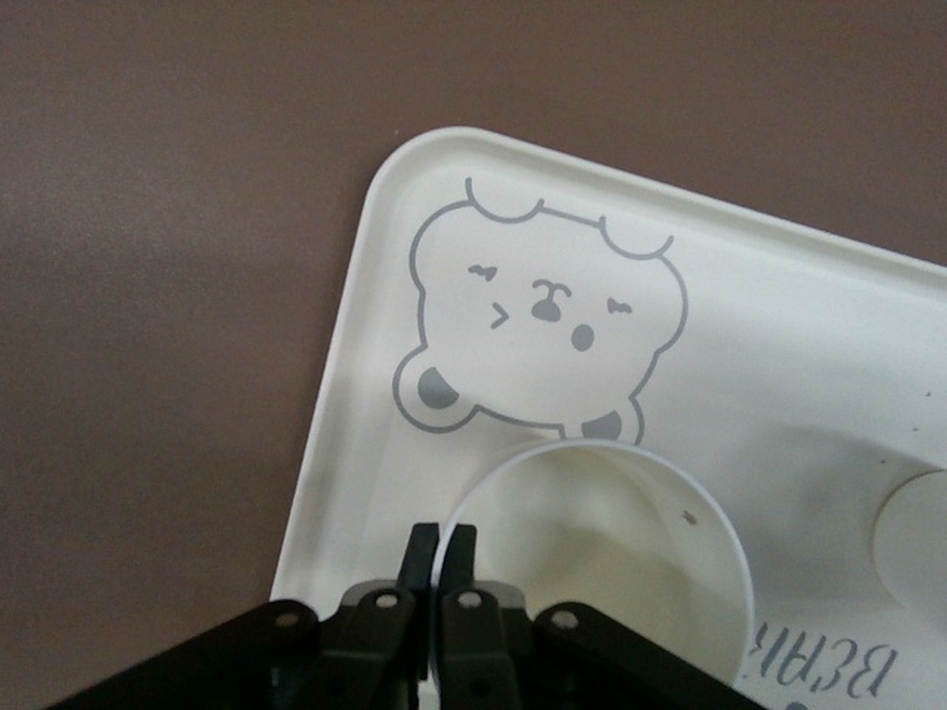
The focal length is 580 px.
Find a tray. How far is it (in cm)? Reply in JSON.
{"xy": [540, 295], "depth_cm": 20.6}
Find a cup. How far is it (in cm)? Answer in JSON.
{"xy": [594, 521], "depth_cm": 20.5}
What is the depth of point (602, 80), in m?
0.207
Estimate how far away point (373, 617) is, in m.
0.115
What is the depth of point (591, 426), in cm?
21.1
